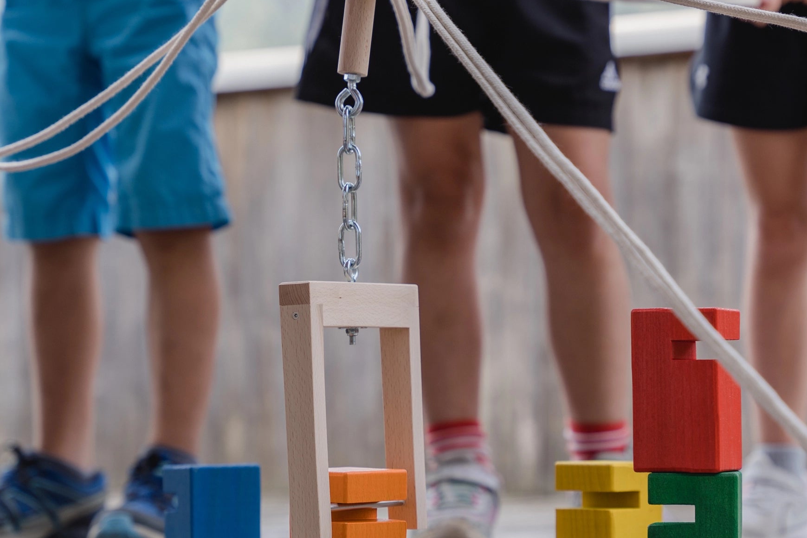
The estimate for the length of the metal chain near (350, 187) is 0.7 feet.
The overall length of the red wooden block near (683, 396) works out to 0.4 feet.
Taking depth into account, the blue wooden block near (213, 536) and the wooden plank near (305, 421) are 0.9 feet apart.
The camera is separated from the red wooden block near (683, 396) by 4.9 feet.
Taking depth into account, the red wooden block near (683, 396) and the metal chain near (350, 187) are 1.0 feet apart.
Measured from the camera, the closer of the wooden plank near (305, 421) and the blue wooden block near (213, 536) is the wooden plank.
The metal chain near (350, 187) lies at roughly 5.0 feet from the camera.
